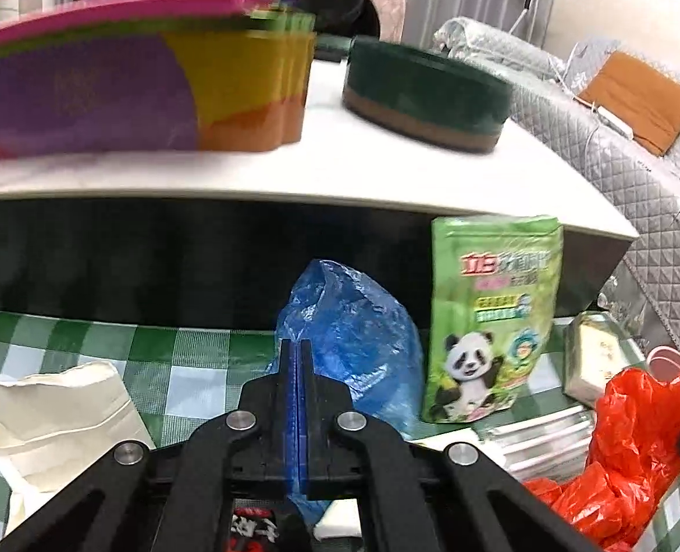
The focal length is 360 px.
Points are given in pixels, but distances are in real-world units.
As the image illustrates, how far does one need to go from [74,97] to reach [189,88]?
0.066 metres

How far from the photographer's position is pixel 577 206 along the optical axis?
23.1 centimetres

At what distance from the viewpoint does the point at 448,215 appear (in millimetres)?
181

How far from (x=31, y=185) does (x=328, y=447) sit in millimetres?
182

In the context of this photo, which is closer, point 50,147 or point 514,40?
point 50,147

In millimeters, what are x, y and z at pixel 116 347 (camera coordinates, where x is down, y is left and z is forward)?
(45, 132, 181)

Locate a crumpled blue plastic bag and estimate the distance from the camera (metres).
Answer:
[358,346], 0.146 metres

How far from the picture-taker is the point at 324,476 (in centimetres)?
6.8

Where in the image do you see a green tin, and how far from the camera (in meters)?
(424, 96), 0.218 meters

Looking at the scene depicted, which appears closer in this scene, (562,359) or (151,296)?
(151,296)

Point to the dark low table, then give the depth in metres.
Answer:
[238, 184], 0.154 metres

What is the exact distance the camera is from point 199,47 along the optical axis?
0.428 ft

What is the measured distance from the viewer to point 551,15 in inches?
60.35

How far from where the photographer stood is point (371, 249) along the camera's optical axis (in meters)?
0.187

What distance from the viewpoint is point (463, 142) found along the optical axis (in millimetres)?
240

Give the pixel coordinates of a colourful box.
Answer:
(134, 96)

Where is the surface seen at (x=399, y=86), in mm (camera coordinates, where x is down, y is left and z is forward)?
(-128, -44, 219)

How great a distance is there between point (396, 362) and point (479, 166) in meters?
0.158

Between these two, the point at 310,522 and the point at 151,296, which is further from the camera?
the point at 151,296

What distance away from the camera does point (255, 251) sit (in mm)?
175

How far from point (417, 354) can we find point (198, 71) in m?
0.168
